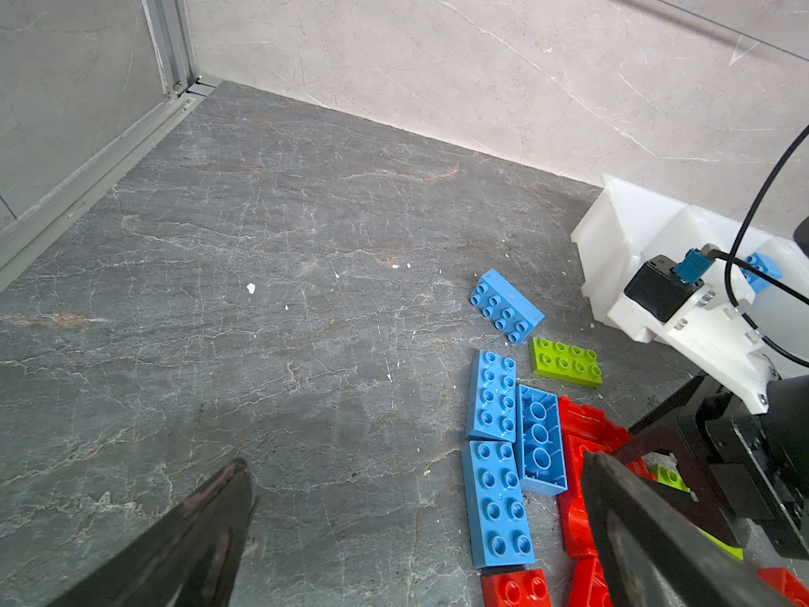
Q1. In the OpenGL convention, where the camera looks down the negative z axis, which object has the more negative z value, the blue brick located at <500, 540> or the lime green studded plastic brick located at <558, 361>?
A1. the lime green studded plastic brick

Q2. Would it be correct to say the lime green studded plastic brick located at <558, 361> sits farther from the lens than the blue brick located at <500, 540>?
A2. yes

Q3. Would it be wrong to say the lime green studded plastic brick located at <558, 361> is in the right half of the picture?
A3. no

